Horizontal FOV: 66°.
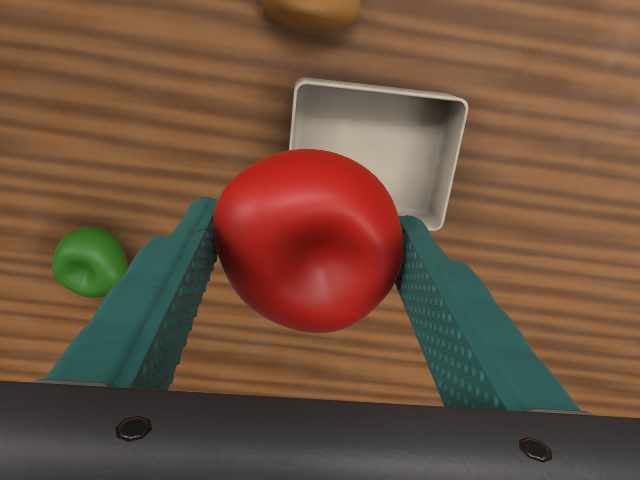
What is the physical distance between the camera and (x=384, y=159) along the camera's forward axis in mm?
509

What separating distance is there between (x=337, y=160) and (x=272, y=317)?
0.064 meters

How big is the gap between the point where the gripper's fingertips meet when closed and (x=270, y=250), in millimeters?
42

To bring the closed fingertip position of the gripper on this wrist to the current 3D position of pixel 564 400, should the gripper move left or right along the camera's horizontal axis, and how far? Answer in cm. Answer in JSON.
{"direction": "right", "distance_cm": 5.6}

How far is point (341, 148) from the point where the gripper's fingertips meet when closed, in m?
0.310

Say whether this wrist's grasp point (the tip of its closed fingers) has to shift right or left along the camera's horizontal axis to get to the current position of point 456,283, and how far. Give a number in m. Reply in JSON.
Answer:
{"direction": "right", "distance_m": 0.047}

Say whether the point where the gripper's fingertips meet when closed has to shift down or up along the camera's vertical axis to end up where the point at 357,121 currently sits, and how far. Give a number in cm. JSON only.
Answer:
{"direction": "up", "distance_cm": 11.7}

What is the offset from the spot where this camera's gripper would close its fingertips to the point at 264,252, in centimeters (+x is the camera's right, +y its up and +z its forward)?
(-1.4, -0.7, -4.0)

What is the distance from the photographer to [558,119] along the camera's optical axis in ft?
1.652

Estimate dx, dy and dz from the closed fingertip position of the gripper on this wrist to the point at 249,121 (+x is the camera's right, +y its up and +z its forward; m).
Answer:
(-0.065, 0.116, 0.284)

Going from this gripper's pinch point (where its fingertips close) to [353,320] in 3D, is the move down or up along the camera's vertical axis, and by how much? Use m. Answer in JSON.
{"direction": "down", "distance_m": 0.034}

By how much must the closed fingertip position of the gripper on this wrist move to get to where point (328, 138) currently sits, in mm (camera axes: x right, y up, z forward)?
(14, 101, 290)

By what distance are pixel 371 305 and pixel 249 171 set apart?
0.067m

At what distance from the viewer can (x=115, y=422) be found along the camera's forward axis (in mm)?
69

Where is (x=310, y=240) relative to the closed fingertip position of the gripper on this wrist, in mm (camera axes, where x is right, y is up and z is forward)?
(2, -3, -32)

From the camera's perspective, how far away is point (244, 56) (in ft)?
1.538

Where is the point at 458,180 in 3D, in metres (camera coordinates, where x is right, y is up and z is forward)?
(0.148, 0.064, 0.524)

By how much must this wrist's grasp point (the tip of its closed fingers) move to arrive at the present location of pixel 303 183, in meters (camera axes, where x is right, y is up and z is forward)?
(0.000, 0.016, -0.042)

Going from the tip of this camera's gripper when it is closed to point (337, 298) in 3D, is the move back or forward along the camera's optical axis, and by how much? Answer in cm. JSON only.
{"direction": "back", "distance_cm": 2.7}

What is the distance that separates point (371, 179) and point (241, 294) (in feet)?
0.213
